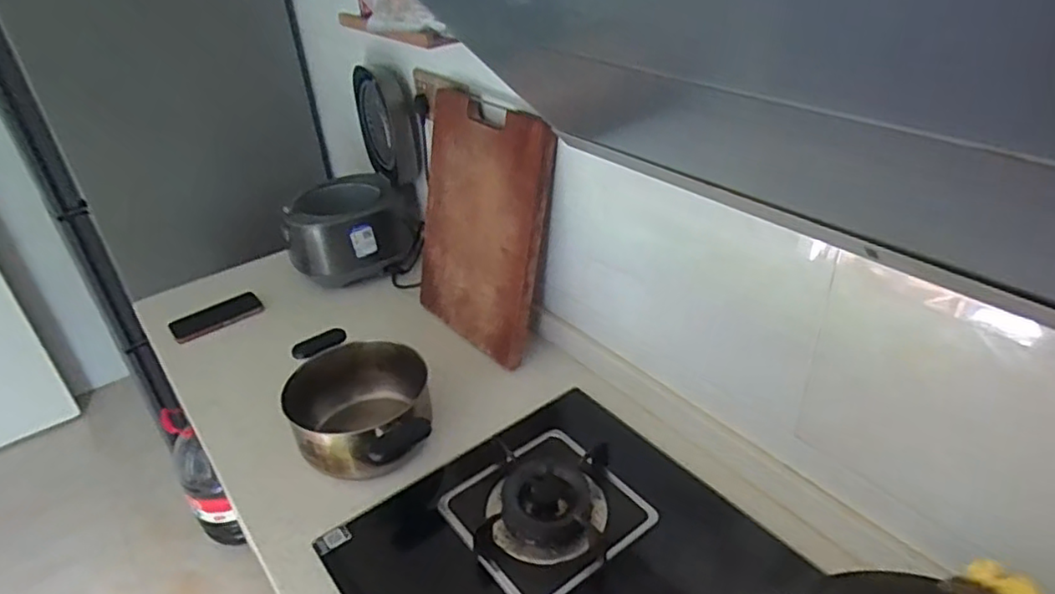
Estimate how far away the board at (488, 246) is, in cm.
106.9
